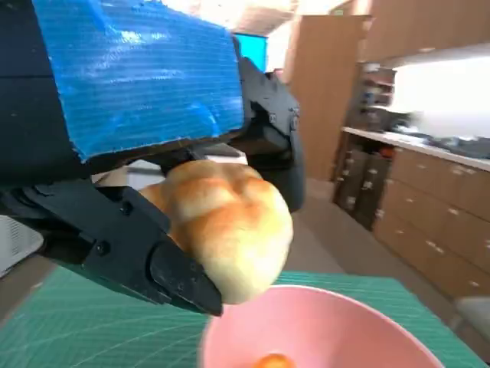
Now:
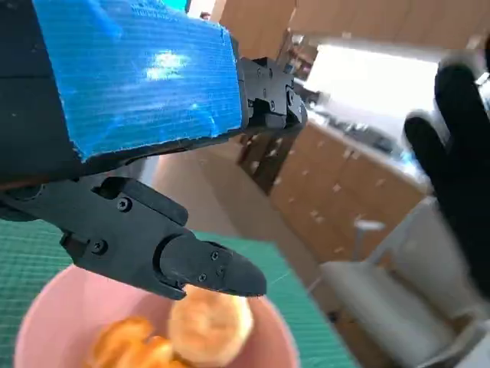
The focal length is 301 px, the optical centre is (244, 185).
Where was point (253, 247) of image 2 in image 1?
[376, 283]
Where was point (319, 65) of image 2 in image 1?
[401, 86]
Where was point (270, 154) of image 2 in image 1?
[365, 187]
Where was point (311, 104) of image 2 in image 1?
[402, 127]
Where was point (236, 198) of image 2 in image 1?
[338, 238]
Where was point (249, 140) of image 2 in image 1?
[342, 177]
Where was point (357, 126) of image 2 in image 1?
[465, 141]
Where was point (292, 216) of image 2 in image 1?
[404, 250]
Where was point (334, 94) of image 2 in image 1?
[427, 111]
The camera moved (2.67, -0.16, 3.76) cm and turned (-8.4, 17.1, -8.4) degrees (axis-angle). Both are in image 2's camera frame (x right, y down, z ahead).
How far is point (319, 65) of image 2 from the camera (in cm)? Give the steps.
In image 1: (401, 86)
Lens distortion: small
Without the rotation = (401, 86) rotated by (8.4, -17.1, 8.4) degrees = (319, 65)
Parallax in x = 319 − 319 = 0 px, too small to triangulate
Estimated depth ≈ 282.2 cm
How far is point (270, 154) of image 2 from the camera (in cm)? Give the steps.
In image 1: (365, 187)
Lens distortion: small
Without the rotation = (365, 187) rotated by (8.4, -17.1, 8.4) degrees = (272, 154)
Parallax in x = 272 − 270 = 2 px, too small to triangulate
Estimated depth ≈ 268.3 cm
